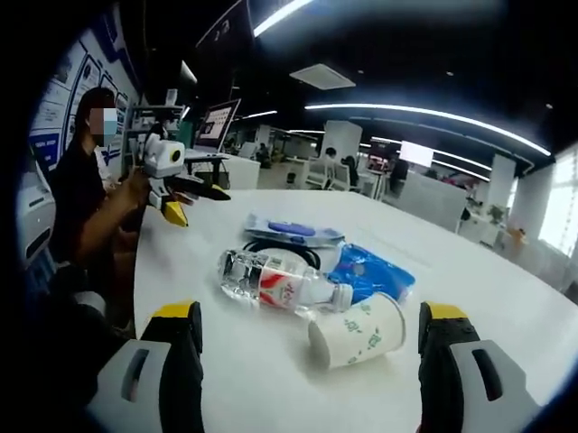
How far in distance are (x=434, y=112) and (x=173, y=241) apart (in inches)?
170.67

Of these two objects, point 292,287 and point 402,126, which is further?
point 402,126

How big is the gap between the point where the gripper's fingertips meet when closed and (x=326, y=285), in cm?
10.1

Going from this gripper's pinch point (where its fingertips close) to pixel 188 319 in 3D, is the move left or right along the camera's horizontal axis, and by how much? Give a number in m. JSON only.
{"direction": "left", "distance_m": 0.072}

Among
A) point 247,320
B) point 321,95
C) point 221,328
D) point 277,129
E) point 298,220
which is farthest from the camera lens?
point 277,129

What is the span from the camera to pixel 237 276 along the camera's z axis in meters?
0.218

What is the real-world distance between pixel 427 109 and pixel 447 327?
14.135 ft

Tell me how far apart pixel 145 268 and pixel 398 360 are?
379 millimetres

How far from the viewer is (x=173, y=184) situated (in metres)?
0.305

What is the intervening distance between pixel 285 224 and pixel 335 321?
318mm

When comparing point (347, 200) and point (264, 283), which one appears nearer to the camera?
point (264, 283)

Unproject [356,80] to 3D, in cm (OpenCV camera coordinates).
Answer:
(94.2, -265.3, 285.4)

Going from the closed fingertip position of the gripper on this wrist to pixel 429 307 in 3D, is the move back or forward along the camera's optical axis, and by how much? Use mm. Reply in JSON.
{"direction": "back", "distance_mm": 41}

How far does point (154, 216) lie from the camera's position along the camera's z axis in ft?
1.256

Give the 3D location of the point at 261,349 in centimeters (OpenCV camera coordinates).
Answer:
(-4.8, 13.7, 16.5)

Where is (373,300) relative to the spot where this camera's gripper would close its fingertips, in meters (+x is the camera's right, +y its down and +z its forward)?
(0.058, 0.029, 0.051)

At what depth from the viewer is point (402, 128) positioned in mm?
4211

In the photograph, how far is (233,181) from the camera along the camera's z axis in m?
2.011

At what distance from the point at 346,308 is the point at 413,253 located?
0.351 metres

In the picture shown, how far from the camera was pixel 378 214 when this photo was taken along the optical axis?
2.705 ft

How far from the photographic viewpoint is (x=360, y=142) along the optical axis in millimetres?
4750

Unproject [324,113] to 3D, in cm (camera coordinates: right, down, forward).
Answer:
(49.6, -294.8, 469.2)

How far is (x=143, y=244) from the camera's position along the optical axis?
10.43 inches

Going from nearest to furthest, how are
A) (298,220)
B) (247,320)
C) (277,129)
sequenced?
(247,320), (298,220), (277,129)

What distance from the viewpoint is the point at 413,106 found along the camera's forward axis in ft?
10.112

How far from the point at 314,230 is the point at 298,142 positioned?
17.185 feet

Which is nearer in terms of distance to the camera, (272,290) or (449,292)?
(272,290)
